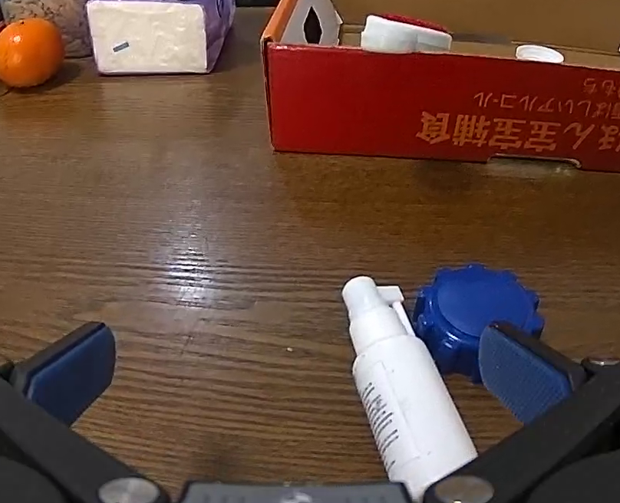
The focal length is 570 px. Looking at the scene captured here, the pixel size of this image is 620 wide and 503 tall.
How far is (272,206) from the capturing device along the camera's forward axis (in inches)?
11.98

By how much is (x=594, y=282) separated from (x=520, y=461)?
0.711 ft

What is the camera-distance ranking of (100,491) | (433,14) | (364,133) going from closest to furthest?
(100,491)
(364,133)
(433,14)

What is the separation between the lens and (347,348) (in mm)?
231

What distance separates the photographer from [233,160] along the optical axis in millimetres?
340

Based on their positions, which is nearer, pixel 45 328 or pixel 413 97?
pixel 45 328

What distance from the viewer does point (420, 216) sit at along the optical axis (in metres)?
0.30

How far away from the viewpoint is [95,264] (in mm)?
269

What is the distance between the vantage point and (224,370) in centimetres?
22.3

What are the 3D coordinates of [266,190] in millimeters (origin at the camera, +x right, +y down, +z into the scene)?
(-24, -34, 316)

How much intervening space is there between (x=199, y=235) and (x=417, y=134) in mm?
137

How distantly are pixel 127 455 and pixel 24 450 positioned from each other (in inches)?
5.29

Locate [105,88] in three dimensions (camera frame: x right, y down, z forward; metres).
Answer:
(-0.163, -0.127, 0.422)

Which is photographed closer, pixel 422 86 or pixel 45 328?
pixel 45 328

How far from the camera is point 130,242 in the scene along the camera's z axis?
0.28m

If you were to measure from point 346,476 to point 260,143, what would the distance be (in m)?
0.23

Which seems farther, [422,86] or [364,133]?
[364,133]

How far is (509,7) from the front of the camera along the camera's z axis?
18.56 inches

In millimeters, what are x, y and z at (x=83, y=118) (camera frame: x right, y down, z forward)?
(-165, -94, 387)

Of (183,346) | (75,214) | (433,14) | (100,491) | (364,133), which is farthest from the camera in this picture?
(433,14)

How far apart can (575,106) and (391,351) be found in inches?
7.78

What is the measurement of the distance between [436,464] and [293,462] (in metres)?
0.05

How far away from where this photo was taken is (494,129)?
12.44 inches
